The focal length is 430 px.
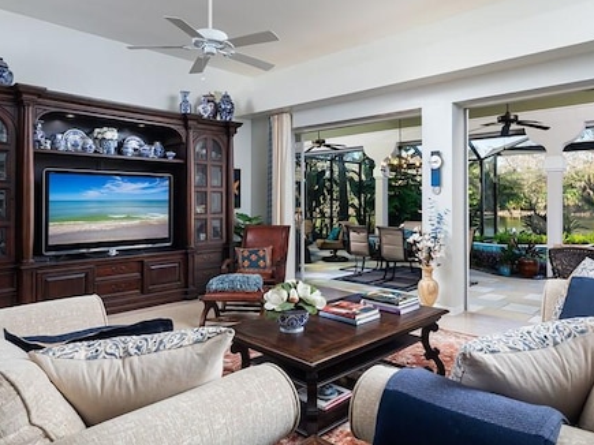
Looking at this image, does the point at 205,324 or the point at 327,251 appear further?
the point at 327,251

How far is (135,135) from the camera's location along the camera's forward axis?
18.3 ft

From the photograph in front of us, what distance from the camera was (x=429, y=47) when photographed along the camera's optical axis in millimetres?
4536

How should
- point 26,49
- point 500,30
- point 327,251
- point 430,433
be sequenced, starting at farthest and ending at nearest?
point 327,251
point 26,49
point 500,30
point 430,433

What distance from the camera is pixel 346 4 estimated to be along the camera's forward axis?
4.24 meters

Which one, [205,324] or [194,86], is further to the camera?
[194,86]

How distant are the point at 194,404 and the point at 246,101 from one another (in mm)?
6047

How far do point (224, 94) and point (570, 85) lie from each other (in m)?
4.11

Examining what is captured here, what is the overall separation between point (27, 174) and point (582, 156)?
337 inches

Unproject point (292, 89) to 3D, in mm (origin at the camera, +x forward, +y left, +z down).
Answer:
(5913, 42, -1797)

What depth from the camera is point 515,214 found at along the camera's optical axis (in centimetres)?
874

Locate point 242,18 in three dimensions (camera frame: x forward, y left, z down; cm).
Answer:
(461, 56, -212)

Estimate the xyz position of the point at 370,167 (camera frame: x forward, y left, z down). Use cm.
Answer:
(1080, -187, -138)

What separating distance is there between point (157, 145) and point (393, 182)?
6.28 meters

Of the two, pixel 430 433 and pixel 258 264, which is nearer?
pixel 430 433

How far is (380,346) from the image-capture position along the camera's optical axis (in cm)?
264

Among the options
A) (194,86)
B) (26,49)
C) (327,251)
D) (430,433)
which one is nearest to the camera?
(430,433)

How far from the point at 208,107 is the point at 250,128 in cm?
133

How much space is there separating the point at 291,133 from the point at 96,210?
113 inches

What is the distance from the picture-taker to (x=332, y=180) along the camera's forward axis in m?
11.1

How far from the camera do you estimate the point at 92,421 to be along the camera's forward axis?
1.06 meters

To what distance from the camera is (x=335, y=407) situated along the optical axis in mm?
2256

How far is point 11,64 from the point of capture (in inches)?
183
